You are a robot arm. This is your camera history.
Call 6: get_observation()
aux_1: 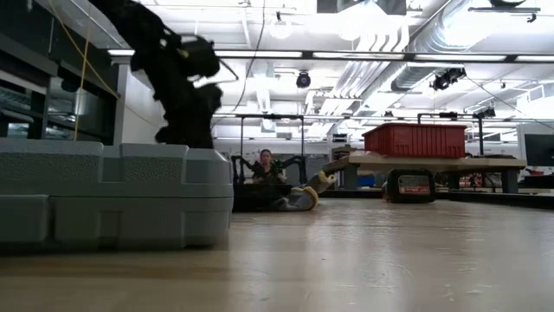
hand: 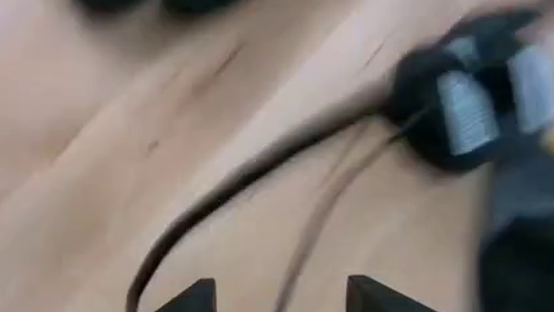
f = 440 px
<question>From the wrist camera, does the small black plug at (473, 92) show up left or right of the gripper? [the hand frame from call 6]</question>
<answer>right</answer>
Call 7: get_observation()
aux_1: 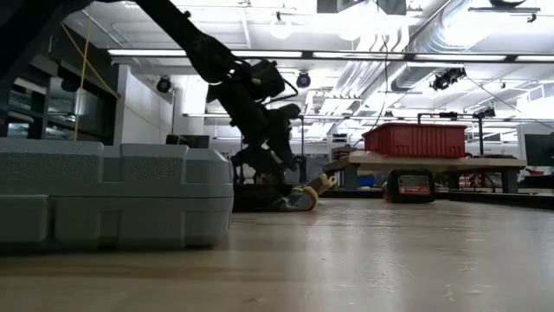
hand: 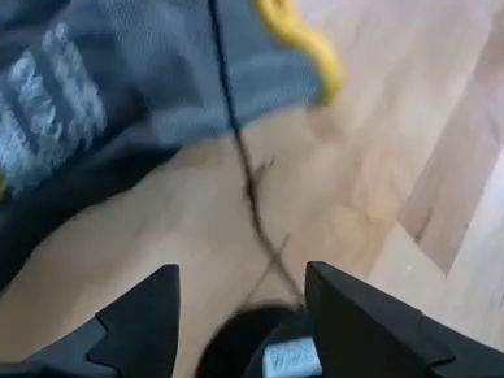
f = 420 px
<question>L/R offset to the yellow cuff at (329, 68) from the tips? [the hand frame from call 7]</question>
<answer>right: 1.1 inches</answer>
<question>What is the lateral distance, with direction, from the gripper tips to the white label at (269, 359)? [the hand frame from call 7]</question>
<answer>right: 0.7 inches</answer>
